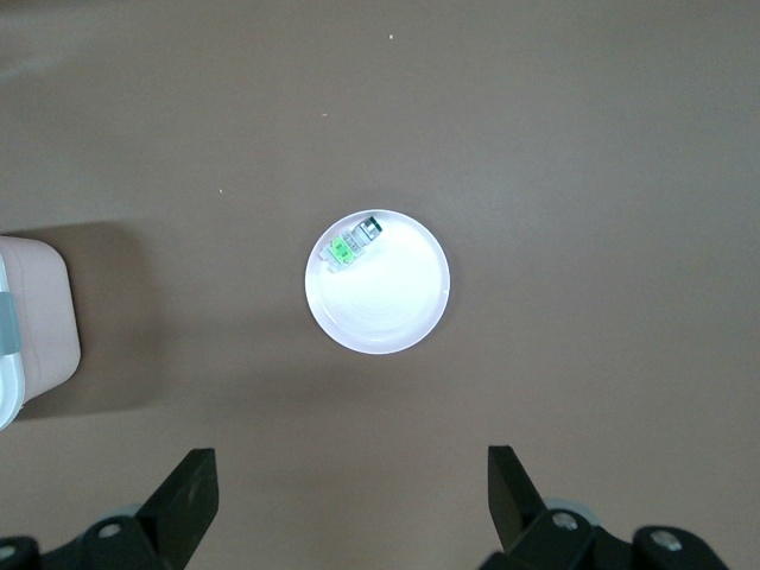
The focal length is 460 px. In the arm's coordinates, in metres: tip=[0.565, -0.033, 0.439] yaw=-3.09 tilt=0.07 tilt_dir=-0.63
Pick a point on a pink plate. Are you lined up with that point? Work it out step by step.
Pink plate: pixel (393, 310)
Spot straight below the gripper: (390, 308)
Offset right in the image: about 0.004 m
Offset up in the image: about -0.003 m
Image right, in the arm's axes = (cos(yaw), sin(yaw)) = (cos(-3.09), sin(-3.09)) = (-0.999, -0.052)
Image up, in the arm's axes = (-sin(yaw), cos(yaw)) = (0.052, -0.999)
Move = offset right * image right + offset up * image up = 0.004 * (-0.999, -0.052) + (-0.003) * (0.052, -0.999) = (-0.004, 0.003) m
Target = tip + move = (0.565, -0.033) + (-0.004, 0.003) = (0.561, -0.030) m
Length of the move = sqrt((-0.004)^2 + 0.003^2) = 0.005 m
Lined up (within 0.02 m)? 0.005 < 0.02, so yes
